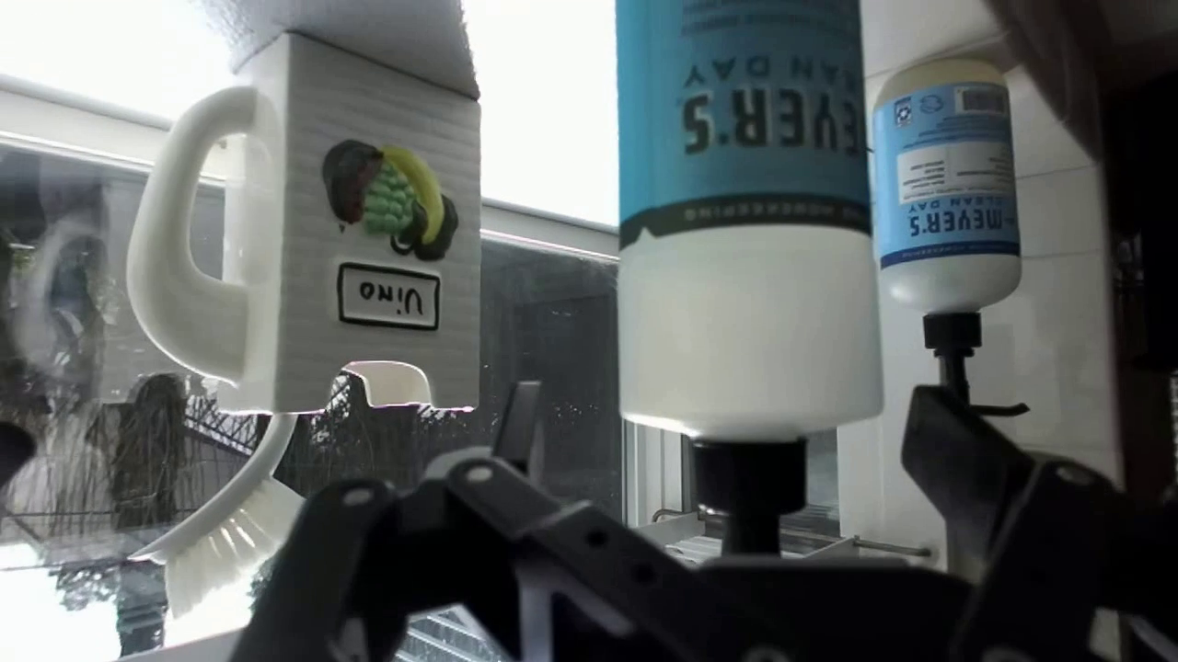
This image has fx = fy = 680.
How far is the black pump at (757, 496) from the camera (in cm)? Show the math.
True span ≈ 2.5 cm
Edges: (698, 496), (805, 496)
Span in the image = 805 - 698 = 107 px
Distance from the camera = focal length * true span / span in the image = 680 * 2.5 / 107 = 15.9 cm
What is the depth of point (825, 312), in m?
0.149
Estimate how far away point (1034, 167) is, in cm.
51.6
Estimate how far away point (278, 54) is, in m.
0.315
